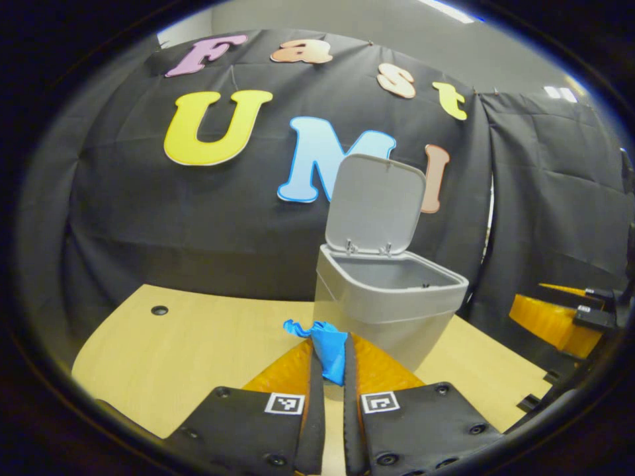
- depth to the surface at [445, 276]: 0.35 m
- depth to the surface at [303, 116]: 0.61 m
- depth to the surface at [426, 152]: 0.76 m
- depth to the surface at [421, 336]: 0.25 m
